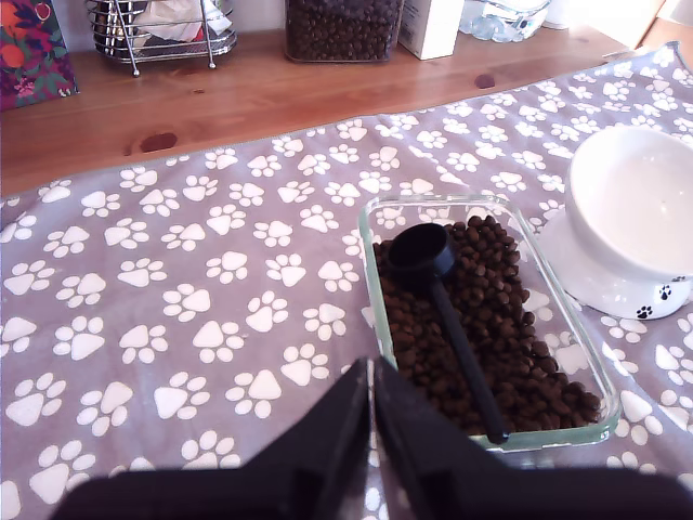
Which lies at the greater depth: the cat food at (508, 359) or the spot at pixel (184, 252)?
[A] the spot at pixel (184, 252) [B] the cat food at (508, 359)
[A]
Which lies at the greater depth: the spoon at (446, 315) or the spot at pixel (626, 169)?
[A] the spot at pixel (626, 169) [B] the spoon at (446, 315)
[A]
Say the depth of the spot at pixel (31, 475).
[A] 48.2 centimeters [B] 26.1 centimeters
[B]
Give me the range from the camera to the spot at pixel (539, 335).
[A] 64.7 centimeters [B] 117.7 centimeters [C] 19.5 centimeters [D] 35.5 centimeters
[D]
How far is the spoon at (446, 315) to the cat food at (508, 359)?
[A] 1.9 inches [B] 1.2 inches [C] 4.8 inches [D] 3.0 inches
[A]
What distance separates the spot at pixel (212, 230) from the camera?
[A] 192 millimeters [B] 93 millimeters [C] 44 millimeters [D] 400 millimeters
[D]
